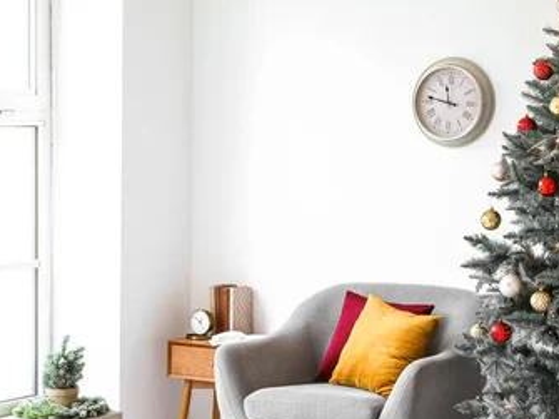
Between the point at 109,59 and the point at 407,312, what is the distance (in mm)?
1653

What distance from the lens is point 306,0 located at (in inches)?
236

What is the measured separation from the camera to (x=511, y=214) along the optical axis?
18.0 ft

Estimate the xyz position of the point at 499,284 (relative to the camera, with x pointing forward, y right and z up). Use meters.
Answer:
(4.73, 0.73, -0.25)

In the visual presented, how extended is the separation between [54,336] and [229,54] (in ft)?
4.70

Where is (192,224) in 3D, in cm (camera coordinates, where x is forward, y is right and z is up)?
(631, -38, -7)

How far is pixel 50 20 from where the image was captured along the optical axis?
6015 millimetres

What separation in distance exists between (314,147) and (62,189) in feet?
3.54

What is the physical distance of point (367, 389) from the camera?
5.22 meters

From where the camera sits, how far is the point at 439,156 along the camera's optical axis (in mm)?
5683

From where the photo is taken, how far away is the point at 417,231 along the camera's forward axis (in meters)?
5.73

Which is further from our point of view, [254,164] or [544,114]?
[254,164]

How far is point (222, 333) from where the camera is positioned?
6020 mm

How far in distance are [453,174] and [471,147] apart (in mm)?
130

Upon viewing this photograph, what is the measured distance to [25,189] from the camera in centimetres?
593

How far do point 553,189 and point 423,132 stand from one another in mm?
1155

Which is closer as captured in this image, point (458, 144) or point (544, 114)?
point (544, 114)

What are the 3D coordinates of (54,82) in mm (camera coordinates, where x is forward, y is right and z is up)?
(6029, -952, 536)

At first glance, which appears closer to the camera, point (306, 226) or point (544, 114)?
point (544, 114)

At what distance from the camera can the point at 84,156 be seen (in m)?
5.98

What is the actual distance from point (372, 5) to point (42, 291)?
182 centimetres
